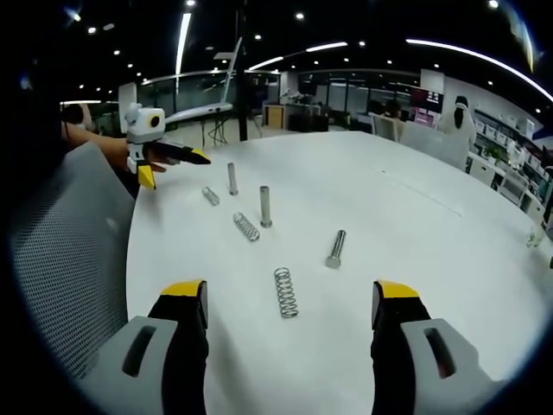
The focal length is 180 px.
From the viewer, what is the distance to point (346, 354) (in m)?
0.11

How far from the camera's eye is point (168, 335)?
0.04m

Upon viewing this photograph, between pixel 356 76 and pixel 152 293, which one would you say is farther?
pixel 356 76

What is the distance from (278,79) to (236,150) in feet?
18.58

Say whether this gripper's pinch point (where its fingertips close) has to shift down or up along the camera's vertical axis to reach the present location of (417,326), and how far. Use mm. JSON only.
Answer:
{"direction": "up", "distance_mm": 16}

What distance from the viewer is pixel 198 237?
0.23m

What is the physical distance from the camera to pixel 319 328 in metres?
0.13

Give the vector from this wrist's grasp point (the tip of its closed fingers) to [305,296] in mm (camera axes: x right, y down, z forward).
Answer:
(17, 28, 36)

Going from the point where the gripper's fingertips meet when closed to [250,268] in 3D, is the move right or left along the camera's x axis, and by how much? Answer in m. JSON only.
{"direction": "left", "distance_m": 0.041}

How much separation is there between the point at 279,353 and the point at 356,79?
5624 mm

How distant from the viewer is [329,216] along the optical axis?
0.905 ft

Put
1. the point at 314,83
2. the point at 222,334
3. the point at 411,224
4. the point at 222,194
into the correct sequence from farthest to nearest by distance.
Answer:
the point at 314,83
the point at 222,194
the point at 411,224
the point at 222,334

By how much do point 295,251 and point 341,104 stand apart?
212.84 inches

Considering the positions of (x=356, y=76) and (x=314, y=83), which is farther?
(x=314, y=83)

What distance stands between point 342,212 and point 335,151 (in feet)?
1.24

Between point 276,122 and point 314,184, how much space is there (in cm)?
507.7

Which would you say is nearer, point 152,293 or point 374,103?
point 152,293

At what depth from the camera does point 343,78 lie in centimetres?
413.1

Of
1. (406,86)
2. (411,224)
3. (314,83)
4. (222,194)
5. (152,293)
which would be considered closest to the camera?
(152,293)

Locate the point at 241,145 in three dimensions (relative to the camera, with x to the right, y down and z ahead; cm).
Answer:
(-15.8, -22.2, 65.1)

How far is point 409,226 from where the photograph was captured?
250mm

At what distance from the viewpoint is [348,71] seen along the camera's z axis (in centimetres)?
394.3

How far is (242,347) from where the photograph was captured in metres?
0.12

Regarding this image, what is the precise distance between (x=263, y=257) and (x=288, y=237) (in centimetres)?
4.7

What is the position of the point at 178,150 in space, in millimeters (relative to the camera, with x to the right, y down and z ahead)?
(-211, -110, 314)

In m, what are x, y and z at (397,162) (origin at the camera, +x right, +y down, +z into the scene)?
(0.404, -0.149, 0.554)

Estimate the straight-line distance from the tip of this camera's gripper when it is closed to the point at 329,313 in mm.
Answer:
57
